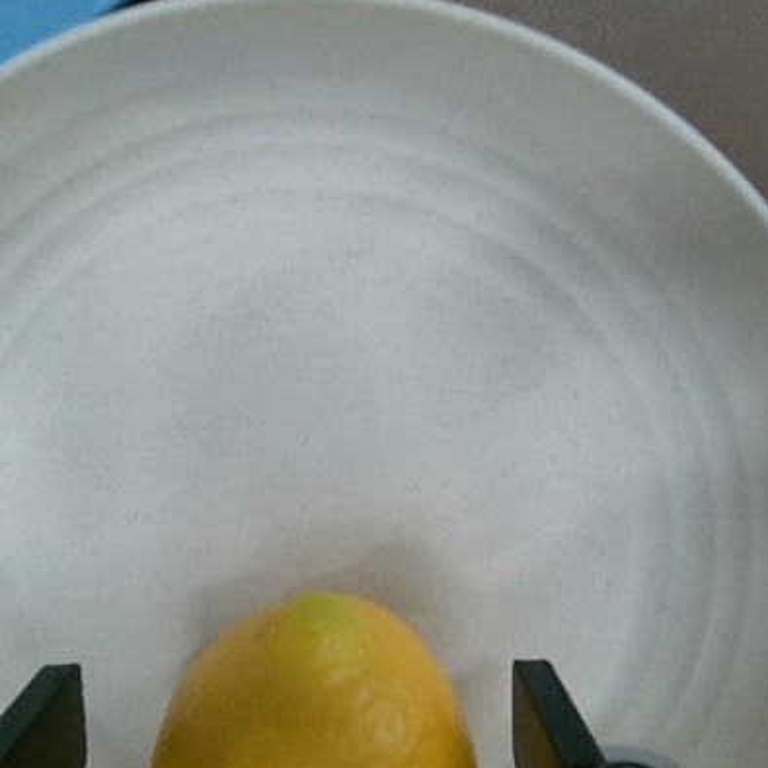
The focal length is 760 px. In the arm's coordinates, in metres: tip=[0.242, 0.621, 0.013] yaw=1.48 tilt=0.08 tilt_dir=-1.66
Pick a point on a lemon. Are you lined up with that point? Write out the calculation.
Lemon: at (314, 743)
Spot straight below the gripper: (298, 677)
Error right in the image ≈ 0.008 m
Error up in the image ≈ 0.007 m (measured parallel to the ground, though from here the point appears below the landing spot)
Image right, in the arm's axes = (cos(yaw), sin(yaw)) = (cos(1.48), sin(1.48)) = (0.091, 0.996)
Image up, in the arm's axes = (-sin(yaw), cos(yaw)) = (-0.996, 0.091)
Move = error right · image right + error up · image up = 0.008 · (0.091, 0.996) + 0.007 · (-0.996, 0.091) = (-0.006, 0.009) m
Target = tip + move = (0.242, 0.621) + (-0.006, 0.009) = (0.236, 0.630) m
Distance to move = √((-0.006)² + 0.009²) = 0.011 m
Lined up (within 0.02 m)? 0.011 < 0.02, so yes
